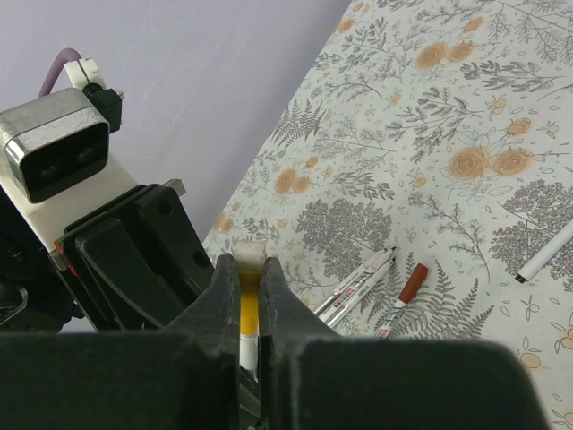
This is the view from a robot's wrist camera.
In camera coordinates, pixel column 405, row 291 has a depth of 39 cm.
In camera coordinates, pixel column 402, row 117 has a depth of 51 cm.
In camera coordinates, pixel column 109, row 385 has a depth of 3 cm.
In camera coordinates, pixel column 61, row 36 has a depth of 53 cm.
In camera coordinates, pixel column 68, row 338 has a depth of 3 cm.
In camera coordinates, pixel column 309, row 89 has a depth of 68 cm.
